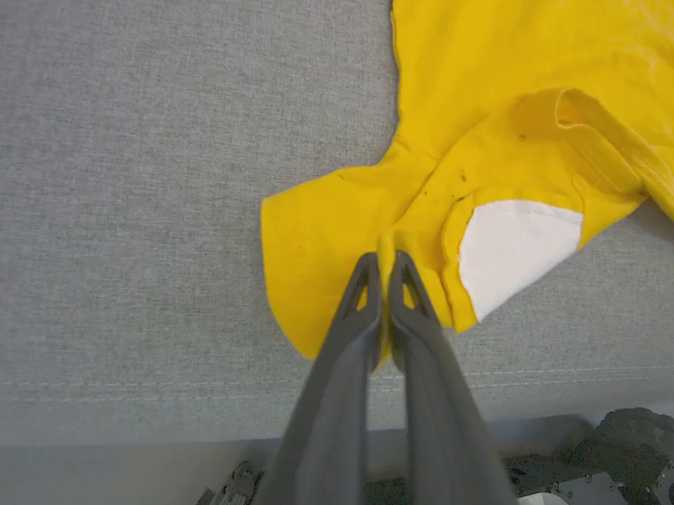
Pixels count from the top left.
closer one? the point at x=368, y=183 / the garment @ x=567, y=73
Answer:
point at x=368, y=183
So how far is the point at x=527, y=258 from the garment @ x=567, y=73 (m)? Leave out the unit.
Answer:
0.116
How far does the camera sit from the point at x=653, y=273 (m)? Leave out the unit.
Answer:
0.189
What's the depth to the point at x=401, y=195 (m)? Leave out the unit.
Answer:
0.159
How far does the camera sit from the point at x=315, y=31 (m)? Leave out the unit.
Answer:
0.168
